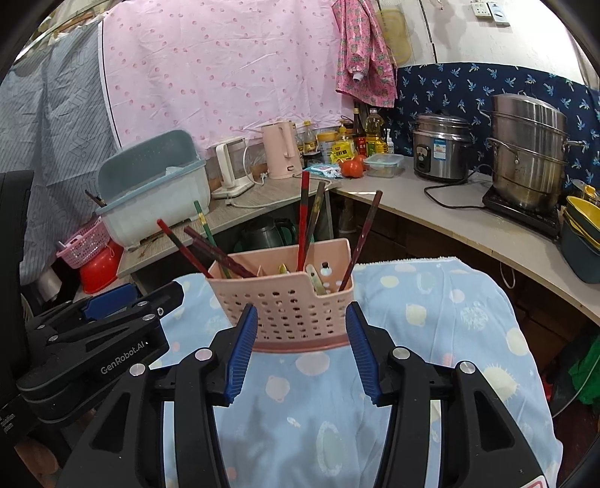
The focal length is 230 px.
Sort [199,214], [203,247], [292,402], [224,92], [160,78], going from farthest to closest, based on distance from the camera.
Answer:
[224,92] > [160,78] > [199,214] > [292,402] > [203,247]

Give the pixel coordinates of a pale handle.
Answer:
(313,279)

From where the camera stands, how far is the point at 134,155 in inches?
24.65

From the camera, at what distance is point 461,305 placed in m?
0.311

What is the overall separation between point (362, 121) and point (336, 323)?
105.7 cm

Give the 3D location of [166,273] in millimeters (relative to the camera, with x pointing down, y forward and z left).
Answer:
(73, 717, 474)

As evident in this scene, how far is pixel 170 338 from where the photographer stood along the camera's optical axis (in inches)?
14.95

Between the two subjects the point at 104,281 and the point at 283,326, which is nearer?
the point at 283,326

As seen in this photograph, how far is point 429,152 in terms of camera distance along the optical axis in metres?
0.712

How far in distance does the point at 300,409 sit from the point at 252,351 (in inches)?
4.99

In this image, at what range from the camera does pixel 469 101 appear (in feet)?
2.127

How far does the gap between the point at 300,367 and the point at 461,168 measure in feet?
2.880

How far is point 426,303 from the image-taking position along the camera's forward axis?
0.334 meters

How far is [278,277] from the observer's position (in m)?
0.262

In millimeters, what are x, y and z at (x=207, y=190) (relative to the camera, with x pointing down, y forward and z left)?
(-208, 711, 315)

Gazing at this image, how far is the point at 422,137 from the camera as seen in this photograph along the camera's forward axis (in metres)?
0.711

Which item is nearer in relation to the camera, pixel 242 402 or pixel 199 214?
pixel 242 402

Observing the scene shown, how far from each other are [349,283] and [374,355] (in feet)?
0.742
